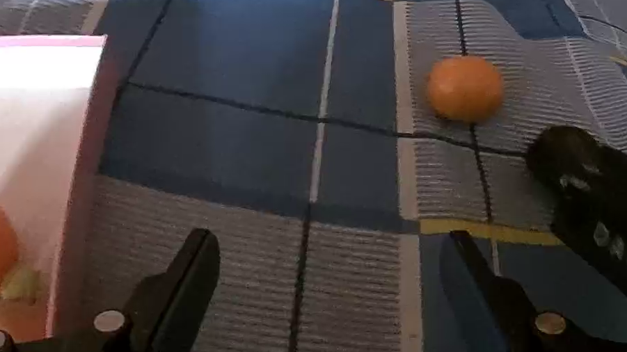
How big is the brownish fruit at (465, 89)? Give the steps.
True span ≈ 3.1 cm
Edges: (465, 56), (465, 122)
Span in the image = 122 - 56 = 66 px
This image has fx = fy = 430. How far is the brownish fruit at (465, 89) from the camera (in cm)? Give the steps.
Depth = focal length · true span / span in the image = 430 · 3.1 / 66 = 20.2 cm
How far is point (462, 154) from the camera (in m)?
0.194
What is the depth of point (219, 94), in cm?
19.1
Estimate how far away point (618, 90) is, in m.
0.232
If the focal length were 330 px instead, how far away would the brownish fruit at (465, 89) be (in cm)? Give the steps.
Depth = focal length · true span / span in the image = 330 · 3.1 / 66 = 15.5 cm
